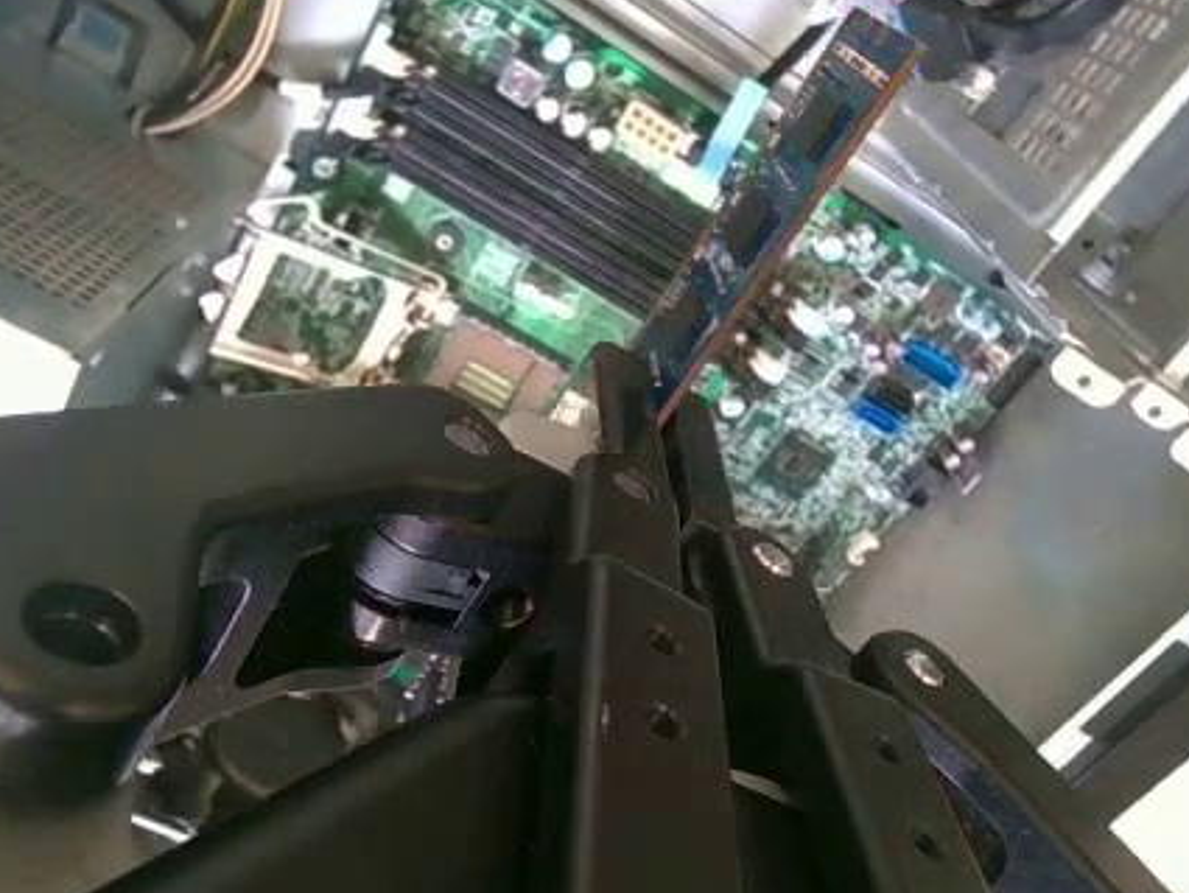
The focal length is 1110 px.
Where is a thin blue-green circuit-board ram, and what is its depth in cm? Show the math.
Location: (787, 216)
Edge pixels: (652, 371), (891, 28)
Span in pixels = sqrt((891 - 652)**2 + (371 - 28)**2) = 418 px
Actual span ~ 5.4 cm
Distance = focal length * actual span / span in pixels = 1110 * 5.4 / 418 = 14.3 cm
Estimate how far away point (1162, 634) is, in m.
0.25
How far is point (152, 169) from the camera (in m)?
0.31
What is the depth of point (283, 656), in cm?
10.4
